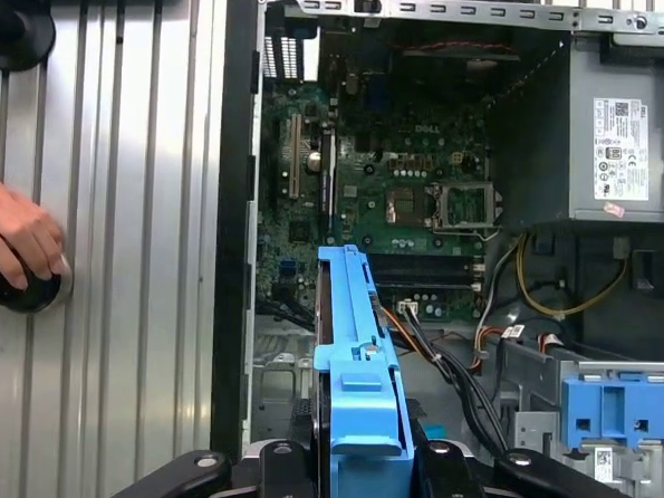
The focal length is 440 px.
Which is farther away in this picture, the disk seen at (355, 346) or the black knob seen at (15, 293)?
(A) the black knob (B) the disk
A
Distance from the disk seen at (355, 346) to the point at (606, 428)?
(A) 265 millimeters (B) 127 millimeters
A
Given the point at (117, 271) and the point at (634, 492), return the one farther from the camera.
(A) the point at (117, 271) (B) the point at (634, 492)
A
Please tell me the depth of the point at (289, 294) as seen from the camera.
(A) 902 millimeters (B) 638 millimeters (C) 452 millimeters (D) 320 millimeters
C
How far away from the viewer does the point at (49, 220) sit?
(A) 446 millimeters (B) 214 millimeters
A
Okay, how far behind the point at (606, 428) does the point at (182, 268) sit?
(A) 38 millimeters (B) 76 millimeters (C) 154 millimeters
C
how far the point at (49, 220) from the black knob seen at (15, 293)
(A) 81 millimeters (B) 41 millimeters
A
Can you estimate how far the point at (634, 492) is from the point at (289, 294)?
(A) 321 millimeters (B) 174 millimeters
A
